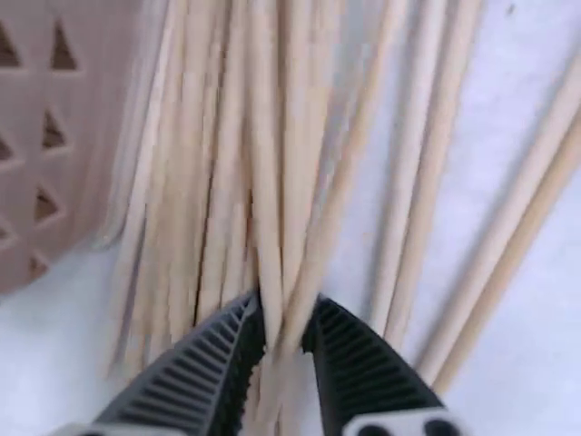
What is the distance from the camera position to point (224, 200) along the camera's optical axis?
0.114m

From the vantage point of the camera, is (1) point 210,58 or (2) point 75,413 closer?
(1) point 210,58

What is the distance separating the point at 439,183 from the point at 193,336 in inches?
2.98

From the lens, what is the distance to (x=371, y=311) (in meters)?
0.124

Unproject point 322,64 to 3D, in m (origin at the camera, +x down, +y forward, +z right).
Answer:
(-0.037, 0.100, 0.008)

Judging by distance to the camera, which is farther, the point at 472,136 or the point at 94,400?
the point at 94,400

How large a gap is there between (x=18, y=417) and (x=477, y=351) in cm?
16.6

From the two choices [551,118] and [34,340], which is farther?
[34,340]

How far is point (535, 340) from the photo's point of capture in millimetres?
122

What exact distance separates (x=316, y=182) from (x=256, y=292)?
3.7 centimetres

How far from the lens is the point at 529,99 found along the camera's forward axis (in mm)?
104

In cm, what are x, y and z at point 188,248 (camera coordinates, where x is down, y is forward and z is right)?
(0.9, 12.4, -3.1)

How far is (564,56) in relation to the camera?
10.1 cm

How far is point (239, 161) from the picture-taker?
0.109 metres

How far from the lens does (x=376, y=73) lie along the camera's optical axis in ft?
0.344

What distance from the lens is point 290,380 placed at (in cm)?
12.4

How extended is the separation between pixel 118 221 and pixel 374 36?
3.52 inches

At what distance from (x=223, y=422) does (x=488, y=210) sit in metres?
0.087

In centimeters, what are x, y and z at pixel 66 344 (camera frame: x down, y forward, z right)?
(4.3, 14.1, -7.7)

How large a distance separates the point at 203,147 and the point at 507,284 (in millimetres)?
93

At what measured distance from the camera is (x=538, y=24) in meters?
0.100
